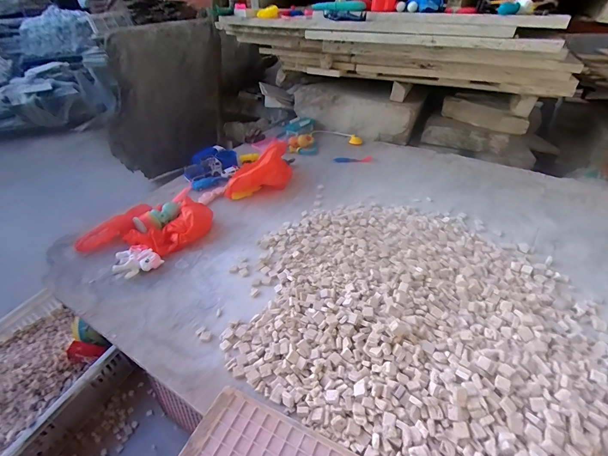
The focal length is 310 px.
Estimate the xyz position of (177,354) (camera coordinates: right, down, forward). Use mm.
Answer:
(-197, 196, 474)

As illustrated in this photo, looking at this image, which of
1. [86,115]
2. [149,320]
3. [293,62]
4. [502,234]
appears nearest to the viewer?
[149,320]

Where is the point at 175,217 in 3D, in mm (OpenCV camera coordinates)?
(-297, -25, 707)

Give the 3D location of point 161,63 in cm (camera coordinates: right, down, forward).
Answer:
(-50.2, -57.7, 107.2)

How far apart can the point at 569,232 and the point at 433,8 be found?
594 mm

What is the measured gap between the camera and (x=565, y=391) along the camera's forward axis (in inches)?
14.11

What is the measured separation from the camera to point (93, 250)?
646 millimetres

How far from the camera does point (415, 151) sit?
103.9cm

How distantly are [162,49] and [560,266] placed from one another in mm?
1254

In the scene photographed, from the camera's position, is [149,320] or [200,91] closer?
[149,320]

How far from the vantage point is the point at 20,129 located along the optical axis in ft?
5.140

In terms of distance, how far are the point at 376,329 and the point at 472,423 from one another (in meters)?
0.150

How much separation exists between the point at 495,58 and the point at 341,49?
0.406 meters

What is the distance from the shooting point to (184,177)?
0.868m

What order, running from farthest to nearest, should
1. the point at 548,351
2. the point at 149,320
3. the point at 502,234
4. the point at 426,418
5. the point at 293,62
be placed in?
the point at 293,62
the point at 502,234
the point at 149,320
the point at 548,351
the point at 426,418

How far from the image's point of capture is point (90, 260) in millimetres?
623

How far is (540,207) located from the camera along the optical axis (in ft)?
2.449

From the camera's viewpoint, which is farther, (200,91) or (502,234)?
(200,91)

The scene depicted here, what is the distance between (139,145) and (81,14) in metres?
0.816

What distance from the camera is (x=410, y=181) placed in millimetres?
874

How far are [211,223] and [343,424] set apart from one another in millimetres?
522

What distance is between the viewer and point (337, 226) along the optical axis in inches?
26.82
